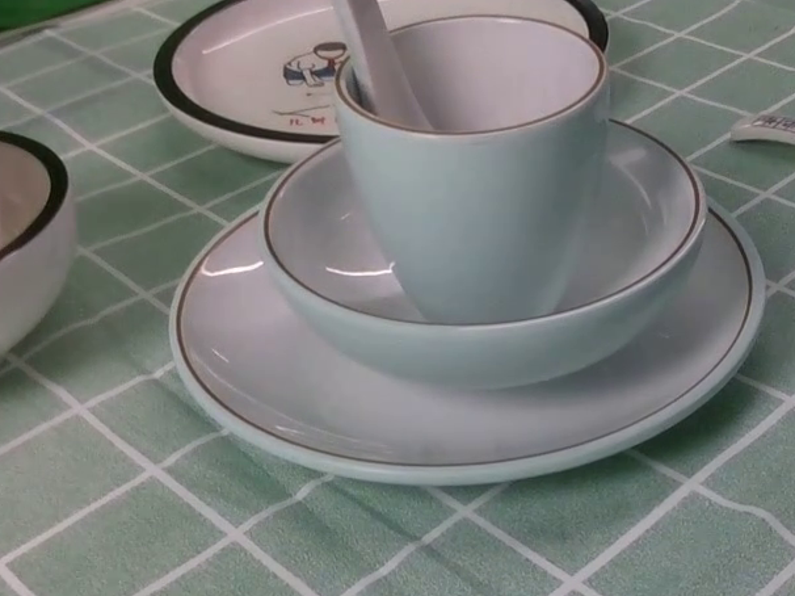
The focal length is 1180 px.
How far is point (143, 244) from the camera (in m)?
0.428
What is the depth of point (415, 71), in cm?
33.9
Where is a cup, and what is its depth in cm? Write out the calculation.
Pixel: (475, 189)
Edge pixels: (350, 170), (602, 170)
Apparent size = 602 - 350 = 252 px
Physical size ≈ 6.8 cm
Distance from the camera = focal length * physical size / apparent size = 1180 * 6.8 / 252 = 31.8 cm
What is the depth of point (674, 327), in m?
0.354
